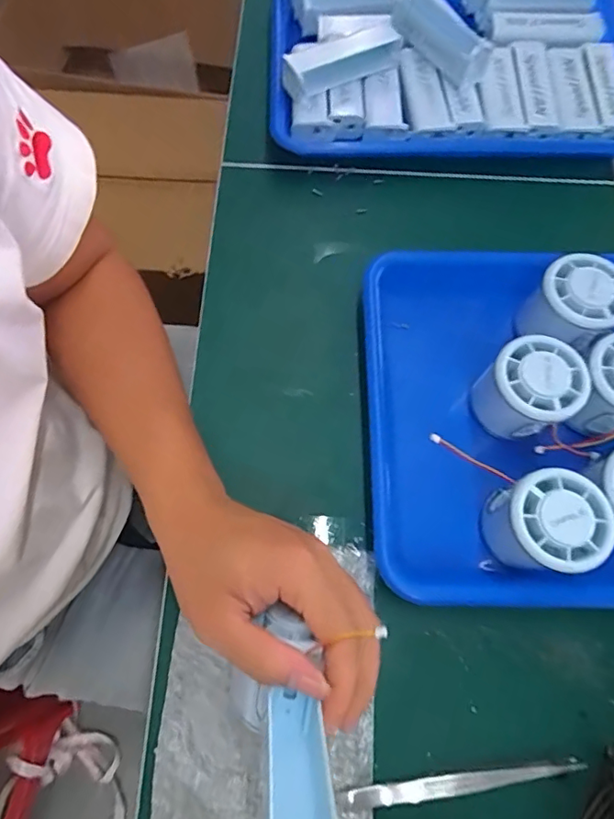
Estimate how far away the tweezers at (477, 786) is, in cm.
29.8
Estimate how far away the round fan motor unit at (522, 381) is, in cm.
35.7
